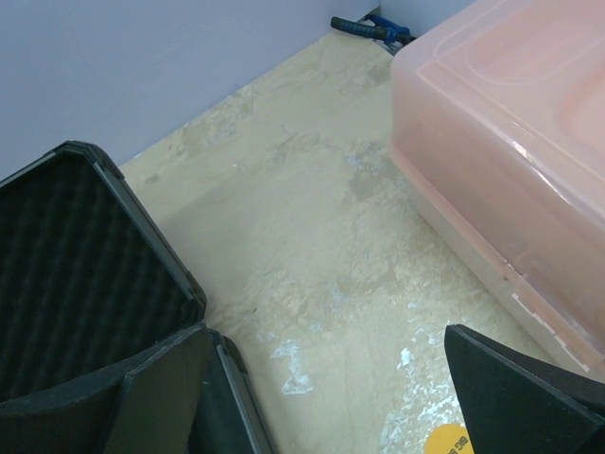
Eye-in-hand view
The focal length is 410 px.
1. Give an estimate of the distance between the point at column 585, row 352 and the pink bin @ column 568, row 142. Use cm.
13.4 cm
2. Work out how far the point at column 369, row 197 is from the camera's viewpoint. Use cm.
49.8 cm
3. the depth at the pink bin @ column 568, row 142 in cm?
21.7 cm
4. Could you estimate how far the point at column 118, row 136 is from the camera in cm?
65.2 cm
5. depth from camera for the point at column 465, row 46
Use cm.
27.5 cm
